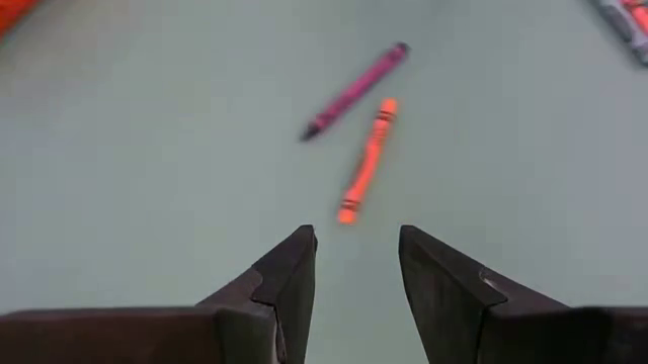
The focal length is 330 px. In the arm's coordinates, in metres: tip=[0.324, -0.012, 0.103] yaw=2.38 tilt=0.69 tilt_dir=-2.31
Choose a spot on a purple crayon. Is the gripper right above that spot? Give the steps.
Purple crayon: at (390, 60)
Spot straight below the gripper: (347, 270)
Gap right in the picture ≈ 0.033 m
Gap up in the picture ≈ 0.146 m
Picture right, in the arm's axes = (cos(yaw), sin(yaw)) = (cos(2.38), sin(2.38)) = (-0.724, 0.690)
Picture up, in the arm's axes = (-sin(yaw), cos(yaw)) = (-0.690, -0.724)
Move = gap right × picture right + gap up × picture up = 0.033 × (-0.724, 0.690) + 0.146 × (-0.690, -0.724) = (-0.125, -0.083) m
Goal = tip + move = (0.324, -0.012) + (-0.125, -0.083) = (0.199, -0.095) m
Length of the move = √((-0.125)² + (-0.083)²) = 0.150 m
Lined up (within 0.02 m)? 0.150 ≥ 0.02, so no
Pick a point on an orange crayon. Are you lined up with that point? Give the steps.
Orange crayon: at (354, 196)
Spot straight below the gripper: (347, 270)
Gap right in the picture ≈ 0.005 m
Gap up in the picture ≈ 0.047 m
Picture right, in the arm's axes = (cos(yaw), sin(yaw)) = (cos(2.38), sin(2.38)) = (-0.724, 0.690)
Picture up, in the arm's axes = (-sin(yaw), cos(yaw)) = (-0.690, -0.724)
Move = gap right × picture right + gap up × picture up = 0.005 × (-0.724, 0.690) + 0.047 × (-0.690, -0.724) = (-0.036, -0.031) m
Goal = tip + move = (0.324, -0.012) + (-0.036, -0.031) = (0.288, -0.043) m
Length of the move = √((-0.036)² + (-0.031)²) = 0.048 m
Lined up (within 0.02 m)? 0.048 ≥ 0.02, so no
